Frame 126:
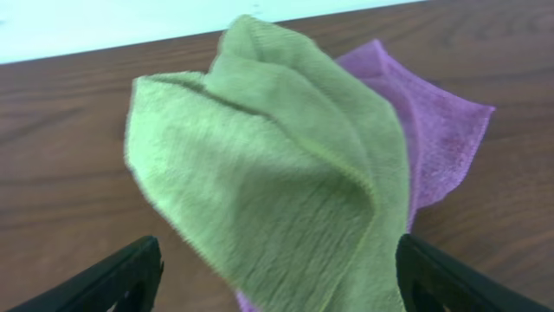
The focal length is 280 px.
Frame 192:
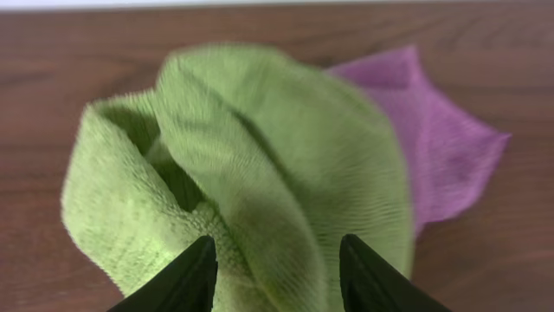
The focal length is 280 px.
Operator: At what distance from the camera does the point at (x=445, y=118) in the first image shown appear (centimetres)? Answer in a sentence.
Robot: I'd say 20.4 centimeters.
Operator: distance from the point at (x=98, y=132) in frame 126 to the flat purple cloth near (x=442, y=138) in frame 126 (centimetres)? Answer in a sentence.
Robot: The distance is about 25.5 centimeters.
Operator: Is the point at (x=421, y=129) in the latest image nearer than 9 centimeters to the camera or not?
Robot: no
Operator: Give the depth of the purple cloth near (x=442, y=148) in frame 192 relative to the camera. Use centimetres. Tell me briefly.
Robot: Maybe 19.5 centimeters.
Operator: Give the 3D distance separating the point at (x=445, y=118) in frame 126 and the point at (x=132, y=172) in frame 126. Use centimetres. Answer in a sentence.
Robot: I'd say 23.1 centimeters.
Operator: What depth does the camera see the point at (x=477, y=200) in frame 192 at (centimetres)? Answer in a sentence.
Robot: The camera is 18.6 centimeters from the point at (x=477, y=200) in frame 192.
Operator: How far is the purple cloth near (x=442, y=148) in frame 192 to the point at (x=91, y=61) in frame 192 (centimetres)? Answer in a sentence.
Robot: I'd say 26.5 centimeters.
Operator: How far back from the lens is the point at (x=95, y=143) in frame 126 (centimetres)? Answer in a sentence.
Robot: It's about 21.2 centimeters away.
